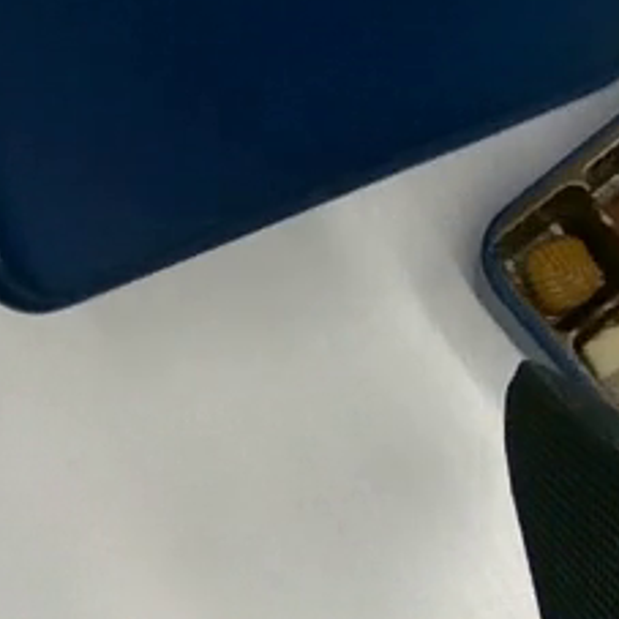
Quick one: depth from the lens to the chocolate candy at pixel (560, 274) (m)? 0.40 m
